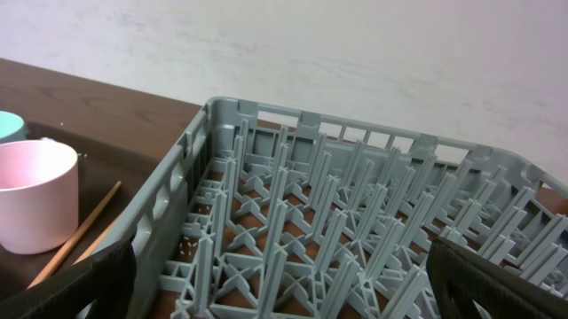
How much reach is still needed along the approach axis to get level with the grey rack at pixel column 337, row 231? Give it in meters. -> 0.140 m
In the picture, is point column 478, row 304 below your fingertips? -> yes
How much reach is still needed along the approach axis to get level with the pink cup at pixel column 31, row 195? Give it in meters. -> 0.117 m
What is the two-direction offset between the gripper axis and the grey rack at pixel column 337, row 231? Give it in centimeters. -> right 5.1 cm, down 9.9 cm
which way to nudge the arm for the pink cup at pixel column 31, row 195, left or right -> left
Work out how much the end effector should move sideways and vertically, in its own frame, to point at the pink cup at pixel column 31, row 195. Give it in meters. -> left 0.196 m, down 0.048 m
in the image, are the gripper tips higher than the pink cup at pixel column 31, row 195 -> no
